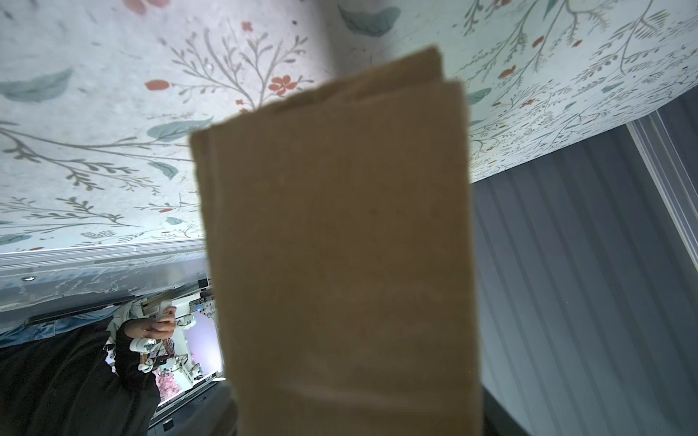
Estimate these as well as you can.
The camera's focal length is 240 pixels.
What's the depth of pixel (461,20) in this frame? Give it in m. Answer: About 0.116m.
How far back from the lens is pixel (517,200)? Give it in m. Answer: Maybe 0.711m.
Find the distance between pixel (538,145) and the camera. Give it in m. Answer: I'd estimate 0.472m.
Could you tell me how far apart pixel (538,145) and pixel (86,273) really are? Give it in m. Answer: They're about 0.747m apart.
